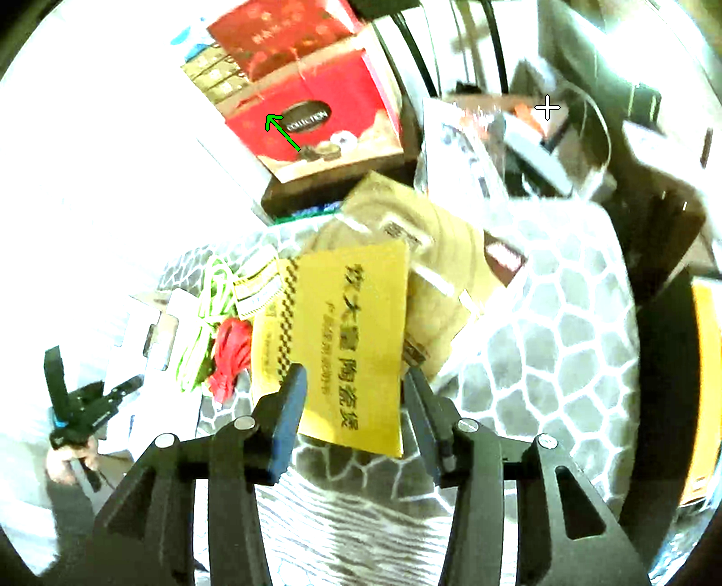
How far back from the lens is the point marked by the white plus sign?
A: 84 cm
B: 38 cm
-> B
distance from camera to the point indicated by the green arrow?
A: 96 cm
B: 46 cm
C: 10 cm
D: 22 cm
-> B
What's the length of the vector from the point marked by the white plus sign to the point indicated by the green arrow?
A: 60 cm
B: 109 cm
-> A
